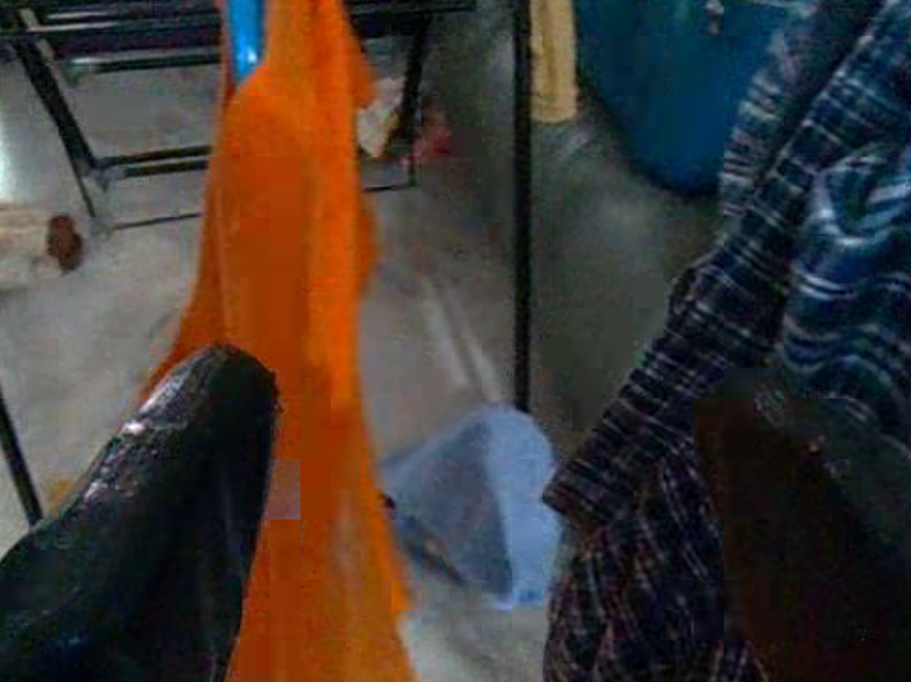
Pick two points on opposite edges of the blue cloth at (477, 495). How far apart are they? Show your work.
Actual span ≈ 22.2 cm
Edges: (445, 430), (532, 604)
Apparent span = √((532 - 445)² + (604 - 430)²) = 195 px
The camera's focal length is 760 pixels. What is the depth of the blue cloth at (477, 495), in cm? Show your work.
Distance from the camera = focal length × actual span / apparent span = 760 × 22.2 / 195 = 86.5 cm
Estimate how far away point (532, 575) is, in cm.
83.1
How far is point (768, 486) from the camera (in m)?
0.081
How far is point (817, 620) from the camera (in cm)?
7.4
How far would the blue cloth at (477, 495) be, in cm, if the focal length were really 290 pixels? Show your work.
Distance from the camera = focal length × actual span / apparent span = 290 × 22.2 / 195 = 33.0 cm
